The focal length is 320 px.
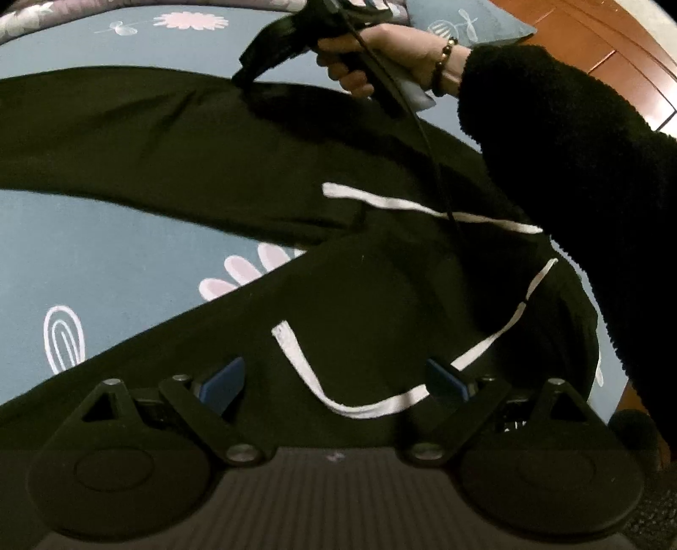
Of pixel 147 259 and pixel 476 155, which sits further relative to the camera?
pixel 476 155

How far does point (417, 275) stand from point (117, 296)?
8.16 inches

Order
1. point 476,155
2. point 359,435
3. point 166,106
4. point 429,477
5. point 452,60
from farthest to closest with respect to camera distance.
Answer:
1. point 476,155
2. point 166,106
3. point 452,60
4. point 359,435
5. point 429,477

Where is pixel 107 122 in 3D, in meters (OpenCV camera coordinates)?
(-0.208, -0.145, 0.201)

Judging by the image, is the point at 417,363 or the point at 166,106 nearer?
the point at 417,363

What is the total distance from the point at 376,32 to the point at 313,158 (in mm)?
128

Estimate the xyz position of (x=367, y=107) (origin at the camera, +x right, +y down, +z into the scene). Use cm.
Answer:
(3.8, -20.8, 33.2)

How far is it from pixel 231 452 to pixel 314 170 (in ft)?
0.78

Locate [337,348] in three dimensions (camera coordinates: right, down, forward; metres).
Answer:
(0.001, 0.040, 0.186)

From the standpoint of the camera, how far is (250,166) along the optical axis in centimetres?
23.5

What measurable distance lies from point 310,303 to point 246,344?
0.157 feet

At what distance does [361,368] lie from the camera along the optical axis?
0.18m

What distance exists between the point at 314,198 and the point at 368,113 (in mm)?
167

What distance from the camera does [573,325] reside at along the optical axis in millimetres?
283

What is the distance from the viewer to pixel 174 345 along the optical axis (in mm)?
150

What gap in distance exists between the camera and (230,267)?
19.2cm

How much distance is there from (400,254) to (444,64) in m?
0.17

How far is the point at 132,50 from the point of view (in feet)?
0.92

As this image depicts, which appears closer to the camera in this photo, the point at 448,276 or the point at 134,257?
the point at 134,257

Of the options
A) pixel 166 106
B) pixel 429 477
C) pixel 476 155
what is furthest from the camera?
pixel 476 155

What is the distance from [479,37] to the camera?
0.63m

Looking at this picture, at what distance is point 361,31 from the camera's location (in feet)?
0.65

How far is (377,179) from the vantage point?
281mm
